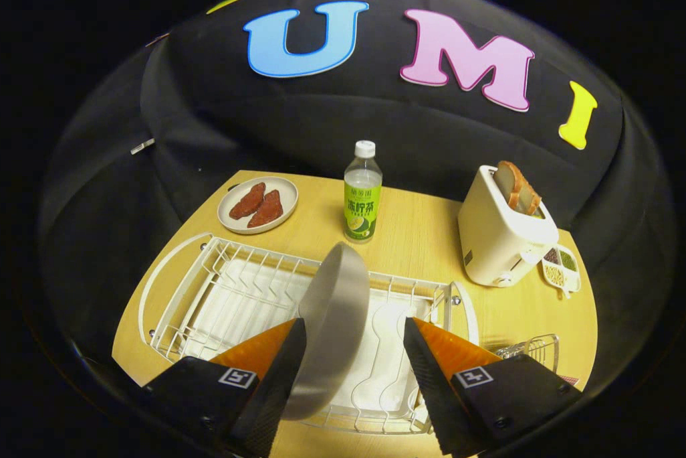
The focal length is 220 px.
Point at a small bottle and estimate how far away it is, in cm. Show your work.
Location: (364, 177)
Edge pixels: (344, 191), (380, 191)
Apparent size = 380 − 344 = 36 px
Real size ≈ 5.4 cm
Depth = focal length × real size / apparent size = 220 × 5.4 / 36 = 33.0 cm
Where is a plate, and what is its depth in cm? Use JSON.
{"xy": [275, 183], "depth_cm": 51.2}
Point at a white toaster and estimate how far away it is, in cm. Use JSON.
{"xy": [509, 238], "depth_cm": 25.9}
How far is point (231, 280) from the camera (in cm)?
32.1
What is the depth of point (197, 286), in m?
0.302
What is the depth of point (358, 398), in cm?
20.8
